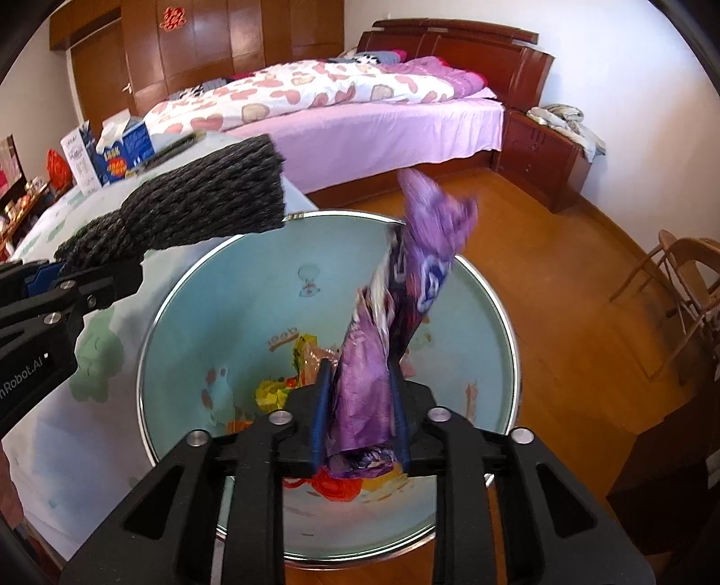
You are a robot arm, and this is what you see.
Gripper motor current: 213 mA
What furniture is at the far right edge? A wooden chair
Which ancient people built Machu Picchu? The Inca built Machu Picchu in the 15th century.
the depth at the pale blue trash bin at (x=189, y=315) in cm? 16.6 centimetres
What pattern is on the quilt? It is white with pink and tan heart-like shapes.
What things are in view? Bed, nightstand, chair, table, bin, wrappers, cartons, gripper
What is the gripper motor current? 213 mA
